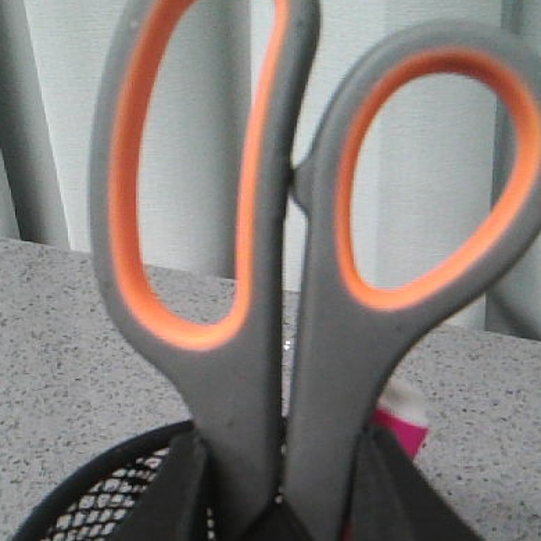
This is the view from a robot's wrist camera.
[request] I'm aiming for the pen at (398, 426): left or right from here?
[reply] right
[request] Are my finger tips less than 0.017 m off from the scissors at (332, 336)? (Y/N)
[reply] N
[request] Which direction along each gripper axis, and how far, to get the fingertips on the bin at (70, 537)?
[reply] 2 in left, then 1 in down, then 1 in forward
